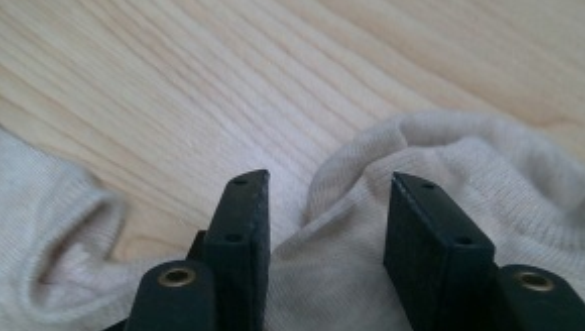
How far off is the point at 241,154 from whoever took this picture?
It's roughly 13.3 cm from the lens.

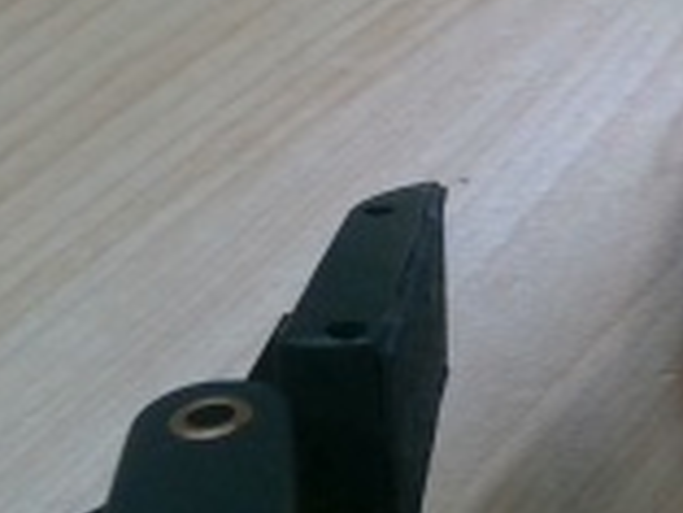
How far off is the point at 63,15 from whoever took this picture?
It's roughly 18.1 cm from the lens.

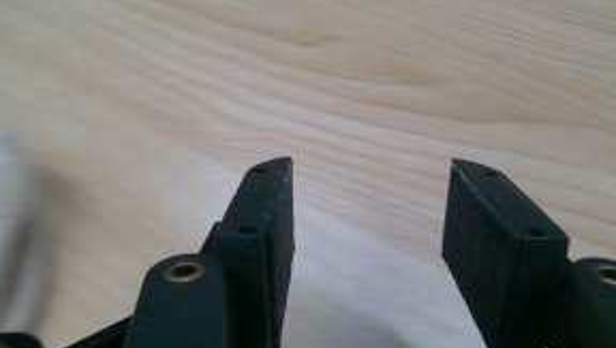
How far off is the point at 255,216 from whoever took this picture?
It's roughly 7.9 cm from the lens.

